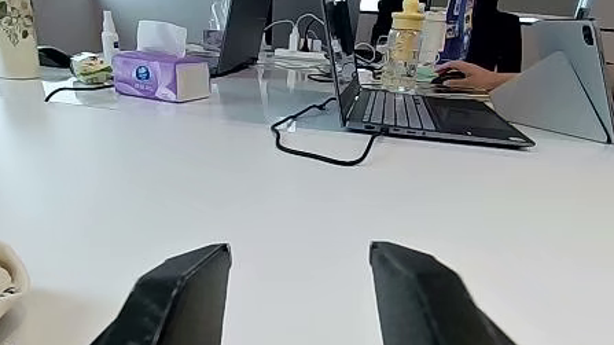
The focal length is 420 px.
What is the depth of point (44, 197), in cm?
31.5
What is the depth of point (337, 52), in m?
0.578
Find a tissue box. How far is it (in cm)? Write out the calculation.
Location: (157, 76)
Edges: (113, 71), (209, 82)
Span in the image = sqrt((209 - 113)**2 + (82 - 71)**2) = 97 px
Physical span ~ 15.0 cm
Distance from the camera = focal length * physical span / span in the image = 420 * 15.0 / 97 = 64.9 cm
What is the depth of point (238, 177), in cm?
38.1
